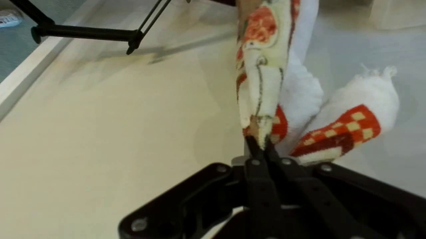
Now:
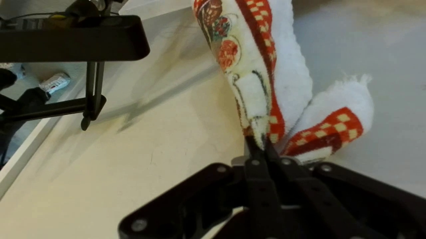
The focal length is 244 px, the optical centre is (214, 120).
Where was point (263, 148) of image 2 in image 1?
on the gripper
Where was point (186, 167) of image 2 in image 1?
[222, 87]
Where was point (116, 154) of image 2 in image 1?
[154, 77]
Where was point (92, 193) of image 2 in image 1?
[139, 98]
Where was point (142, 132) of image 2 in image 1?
[176, 66]
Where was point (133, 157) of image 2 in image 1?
[172, 80]
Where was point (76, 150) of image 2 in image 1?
[104, 72]
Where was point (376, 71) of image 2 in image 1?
[339, 53]
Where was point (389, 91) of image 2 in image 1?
[345, 63]
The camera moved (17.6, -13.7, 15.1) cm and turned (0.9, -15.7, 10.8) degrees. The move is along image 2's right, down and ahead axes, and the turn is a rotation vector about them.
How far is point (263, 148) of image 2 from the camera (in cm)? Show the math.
Match in image 1: it moves with the camera, so can't triangulate
Depth by eye ≈ 14.6 cm
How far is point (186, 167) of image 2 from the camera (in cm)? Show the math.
Match in image 1: (222, 87)
Lens distortion: small
With the camera's turn undone = (222, 87) rotated by (-0.9, 15.7, -10.8) degrees = (284, 82)
Disparity in x = 284 − 186 = 98 px
Pixels from centre = 284 − 214 = 70 px
Depth = (focal length × move right − pixels from centre × move ahead) ÷ disparity = (244 × 17.6 − 70 × 15.1) ÷ 98 = (4294.4 − 1057) ÷ 98 = 3237.4 ÷ 98 = 33.0 cm
